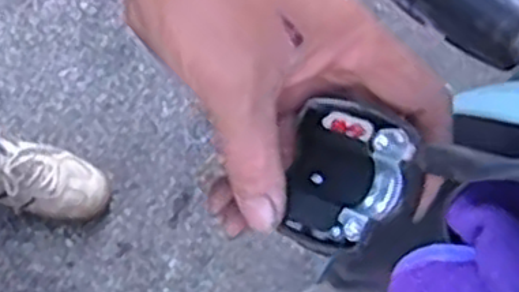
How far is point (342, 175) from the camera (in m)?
0.333
